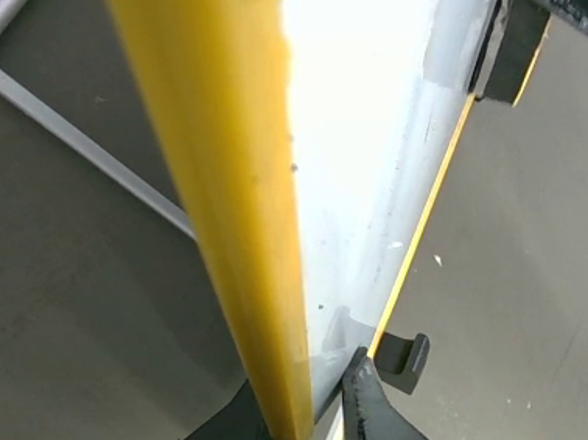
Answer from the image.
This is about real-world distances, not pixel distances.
The vector from point (461, 310) to point (106, 187) has a length of 16 cm.
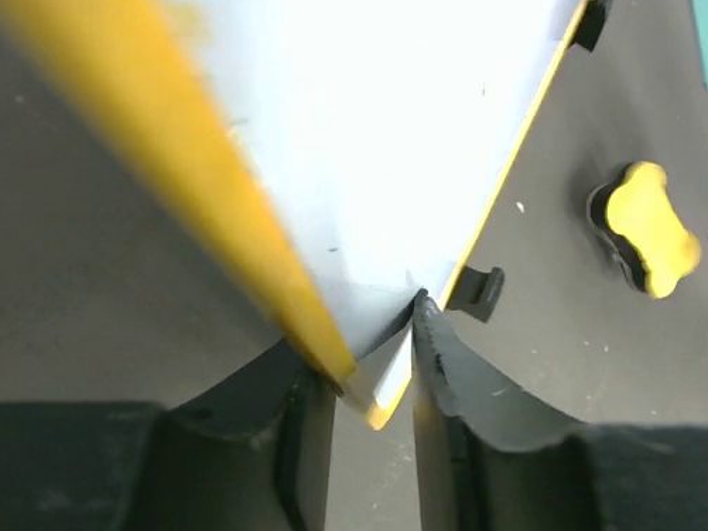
The vector from point (115, 243) to point (54, 490) has a length of 13 cm.
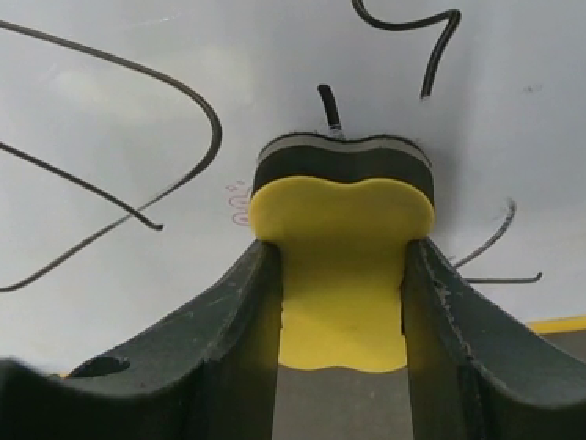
The vector from point (472, 96) to point (358, 423) has a length of 14 cm.
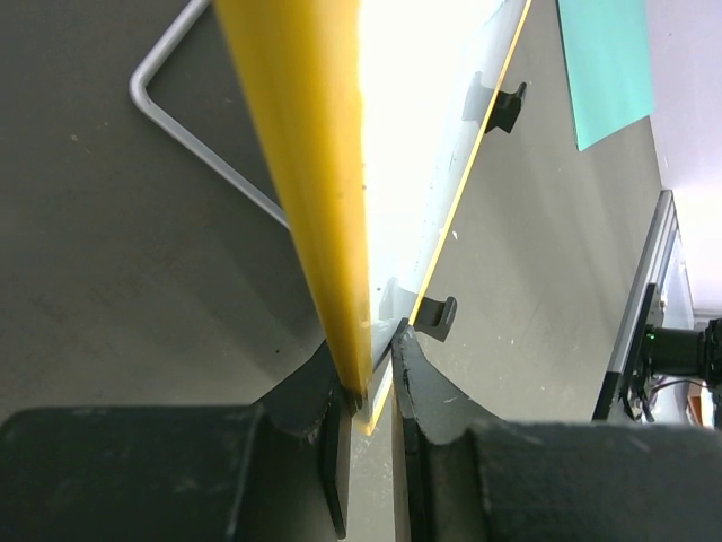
The vector from point (547, 189) to point (24, 219) has a length of 33 cm.
